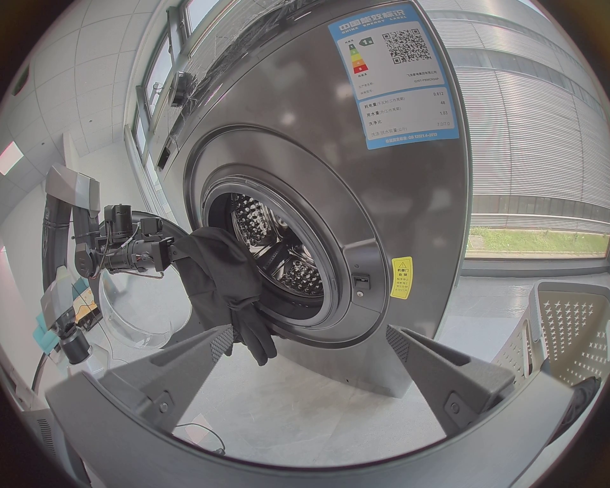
Query: Say which is nearer to the lens: the surface at column 425, row 178 or the surface at column 264, row 353. Answer in a sentence.
Result: The surface at column 425, row 178 is nearer.
Query: How far does the surface at column 179, row 168 lie from the point of view of this shot? (in inches) Tell me briefly.
Result: Depth: 10.4 in.
Query: Pick the nearer of the surface at column 278, row 380 and the surface at column 355, row 166. Answer in a sentence.
Result: The surface at column 355, row 166 is closer.
Query: Looking at this photo, what's the depth of the surface at column 425, row 180? (in inches) Tell me briefly.
Result: 3.9 in from the camera.
Query: Can you estimate how far the surface at column 278, row 380 is from the surface at column 425, row 178? (in inches) Answer in a sentence.
Result: It comes to 27.1 in.
Query: So how far away from us is the surface at column 352, row 142 in this picture? (in inches) Tell me briefly.
Result: Roughly 4.4 in from the viewpoint.
